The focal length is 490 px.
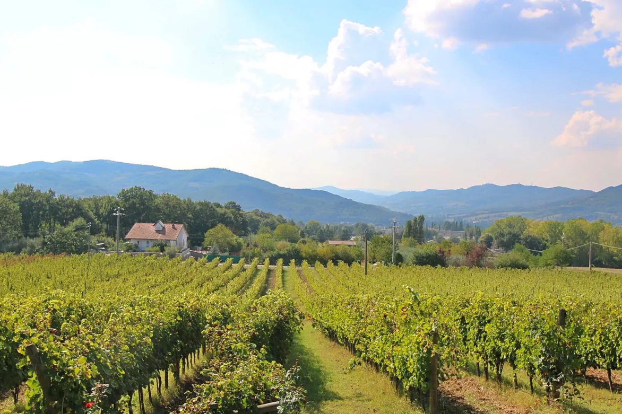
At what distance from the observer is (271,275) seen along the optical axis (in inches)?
2036

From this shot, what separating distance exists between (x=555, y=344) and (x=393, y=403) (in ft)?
10.5

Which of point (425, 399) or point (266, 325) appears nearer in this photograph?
point (425, 399)

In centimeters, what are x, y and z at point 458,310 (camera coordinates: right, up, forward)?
(380, -267, 1238)

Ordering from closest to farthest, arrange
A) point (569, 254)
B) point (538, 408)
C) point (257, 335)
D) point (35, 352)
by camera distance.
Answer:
point (35, 352) < point (538, 408) < point (257, 335) < point (569, 254)

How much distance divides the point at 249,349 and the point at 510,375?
25.0 ft

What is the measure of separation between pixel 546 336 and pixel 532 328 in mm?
402

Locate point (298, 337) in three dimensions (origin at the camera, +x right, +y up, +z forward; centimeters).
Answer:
(-49, -532, 1983)

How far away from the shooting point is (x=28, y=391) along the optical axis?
19.5ft

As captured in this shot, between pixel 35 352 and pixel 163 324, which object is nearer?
pixel 35 352

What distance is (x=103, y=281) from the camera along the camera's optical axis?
27006mm

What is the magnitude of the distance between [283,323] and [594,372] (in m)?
8.46

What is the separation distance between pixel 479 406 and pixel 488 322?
265 centimetres

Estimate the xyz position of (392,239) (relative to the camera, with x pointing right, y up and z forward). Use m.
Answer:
(9.84, -3.98, 58.23)

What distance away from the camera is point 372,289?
84.5ft

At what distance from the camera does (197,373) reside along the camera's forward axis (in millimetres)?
11942

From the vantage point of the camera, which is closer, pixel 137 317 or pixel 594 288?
pixel 137 317

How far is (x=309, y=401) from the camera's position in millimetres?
9666

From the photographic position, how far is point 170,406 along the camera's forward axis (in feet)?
30.3

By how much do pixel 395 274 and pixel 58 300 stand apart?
26.7 metres

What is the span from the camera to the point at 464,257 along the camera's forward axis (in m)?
62.5

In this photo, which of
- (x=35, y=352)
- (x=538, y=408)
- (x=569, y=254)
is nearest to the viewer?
(x=35, y=352)

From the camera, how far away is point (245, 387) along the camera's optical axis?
6506 mm
